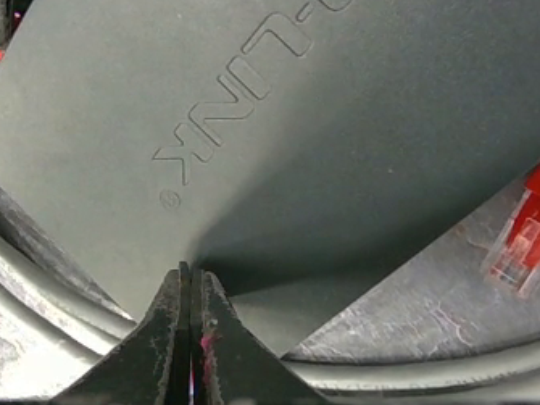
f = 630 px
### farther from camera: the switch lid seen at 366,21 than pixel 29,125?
Nope

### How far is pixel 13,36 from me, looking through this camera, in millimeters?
144 millimeters

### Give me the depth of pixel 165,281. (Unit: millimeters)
141 millimeters

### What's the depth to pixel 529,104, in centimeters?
12.1 centimeters

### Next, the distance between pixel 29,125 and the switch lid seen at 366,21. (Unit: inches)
3.3 inches

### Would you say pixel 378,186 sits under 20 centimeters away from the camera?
Yep

